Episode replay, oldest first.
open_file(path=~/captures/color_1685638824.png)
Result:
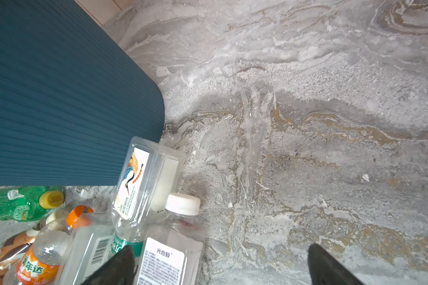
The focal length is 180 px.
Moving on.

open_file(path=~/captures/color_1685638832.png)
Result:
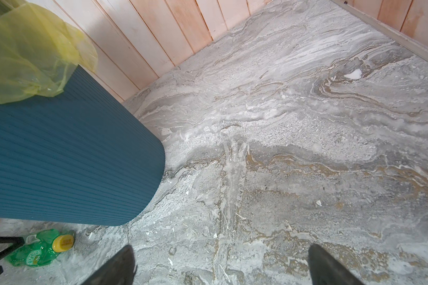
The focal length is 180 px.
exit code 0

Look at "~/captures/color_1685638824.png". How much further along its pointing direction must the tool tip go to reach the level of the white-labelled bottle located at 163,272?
~5.4 cm
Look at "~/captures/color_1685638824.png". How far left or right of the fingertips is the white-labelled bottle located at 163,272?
5.9 cm left
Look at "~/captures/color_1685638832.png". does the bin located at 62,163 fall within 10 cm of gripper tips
no
